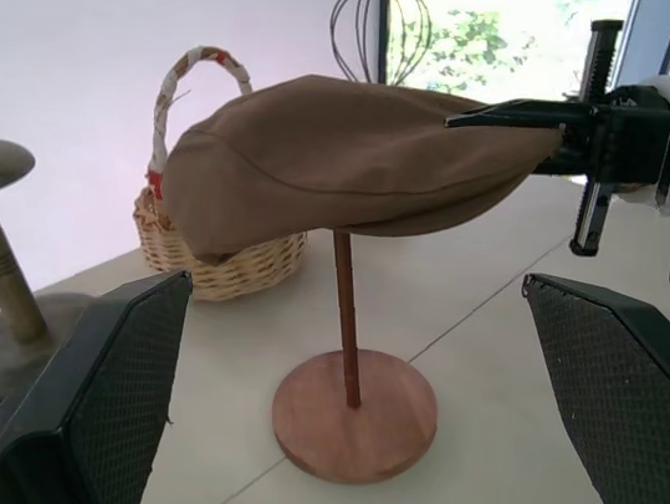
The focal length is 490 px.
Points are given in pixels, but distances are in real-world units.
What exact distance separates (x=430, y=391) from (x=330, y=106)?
258 millimetres

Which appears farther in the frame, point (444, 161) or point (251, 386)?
point (251, 386)

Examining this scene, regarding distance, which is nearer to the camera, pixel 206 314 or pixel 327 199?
pixel 327 199

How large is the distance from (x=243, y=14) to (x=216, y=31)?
57 millimetres

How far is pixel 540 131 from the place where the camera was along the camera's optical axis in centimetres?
25.6

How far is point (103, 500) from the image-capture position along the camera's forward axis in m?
0.06

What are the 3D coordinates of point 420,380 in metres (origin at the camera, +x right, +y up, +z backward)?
(0.074, -0.112, -0.431)

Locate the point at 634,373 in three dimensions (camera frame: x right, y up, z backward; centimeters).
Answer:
(4.3, -1.8, -7.2)

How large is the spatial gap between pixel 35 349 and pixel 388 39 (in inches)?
33.48

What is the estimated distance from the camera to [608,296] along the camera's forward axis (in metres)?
0.08

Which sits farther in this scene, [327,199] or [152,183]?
[152,183]

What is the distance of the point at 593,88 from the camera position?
0.28 meters

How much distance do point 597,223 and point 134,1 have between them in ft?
2.15

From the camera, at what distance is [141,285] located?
0.09 m

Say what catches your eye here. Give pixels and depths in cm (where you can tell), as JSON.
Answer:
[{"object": "hat stand", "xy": [351, 410], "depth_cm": 40.5}, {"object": "cap", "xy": [351, 161]}, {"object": "wicker basket", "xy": [244, 278], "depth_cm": 54.2}]

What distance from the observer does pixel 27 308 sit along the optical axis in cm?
46.5

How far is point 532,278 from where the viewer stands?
0.11m

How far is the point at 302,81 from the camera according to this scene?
0.29 metres
